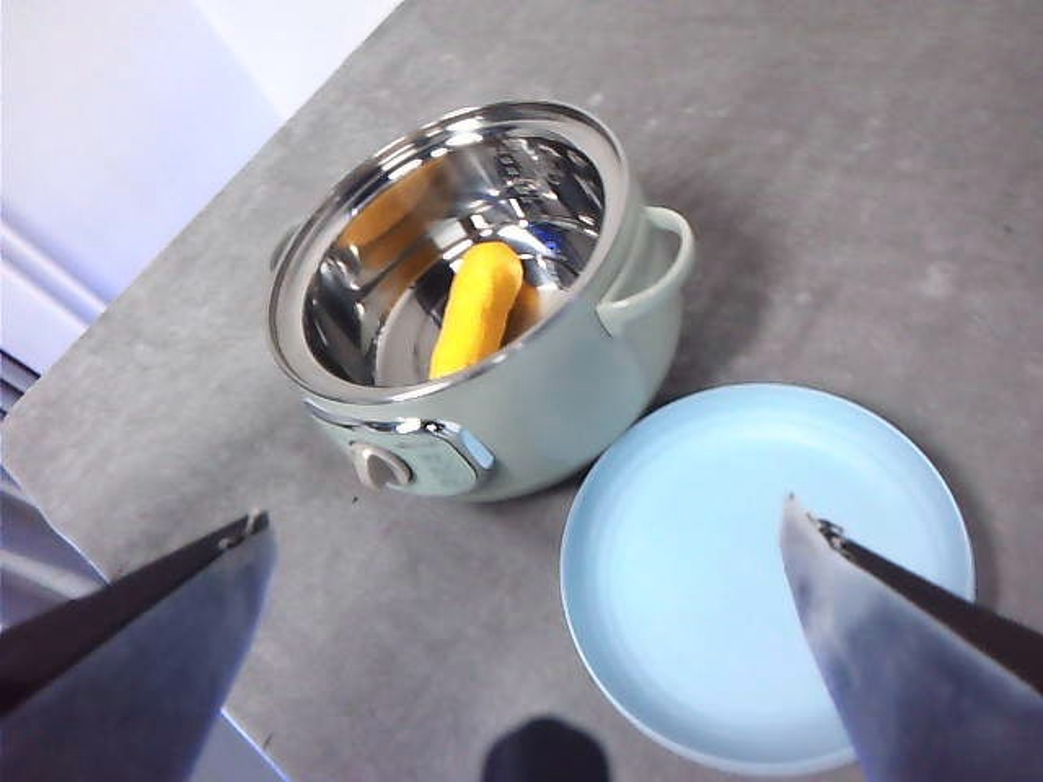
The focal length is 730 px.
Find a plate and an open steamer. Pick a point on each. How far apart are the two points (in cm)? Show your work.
Plate: pixel (768, 571), depth ≈ 38.5 cm
Open steamer: pixel (546, 399), depth ≈ 39.1 cm
Offset across the image ≈ 14.6 cm
Depth offset = 39.1 − 38.5 = 0.6 cm
Straight-line distance = √(offset across the image² + depth offset²) = √(14.6² + 0.6²) = 14.6 cm
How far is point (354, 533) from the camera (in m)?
0.510
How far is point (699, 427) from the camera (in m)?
0.439
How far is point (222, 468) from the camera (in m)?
0.598
